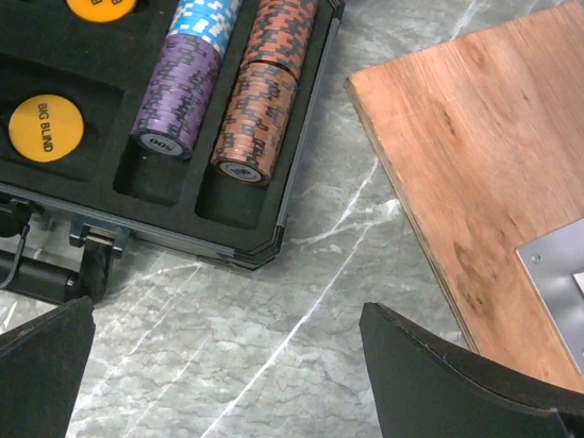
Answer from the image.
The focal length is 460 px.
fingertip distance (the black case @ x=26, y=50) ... 24 centimeters
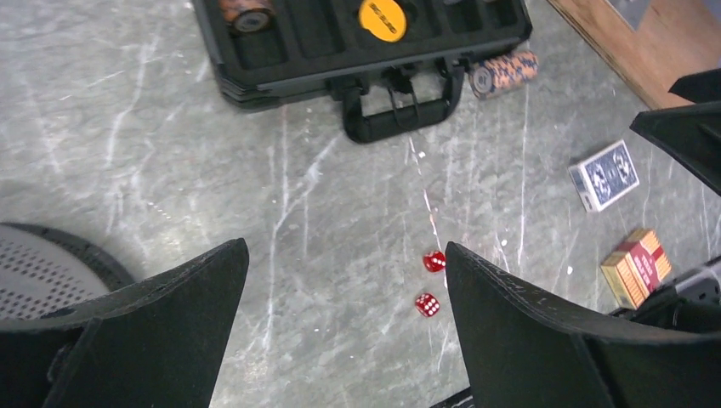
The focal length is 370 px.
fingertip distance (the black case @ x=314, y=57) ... 22 centimeters
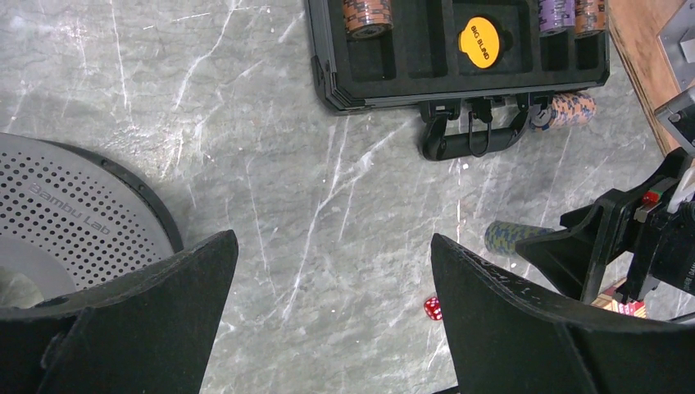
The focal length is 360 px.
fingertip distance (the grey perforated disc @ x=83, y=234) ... 16 centimeters
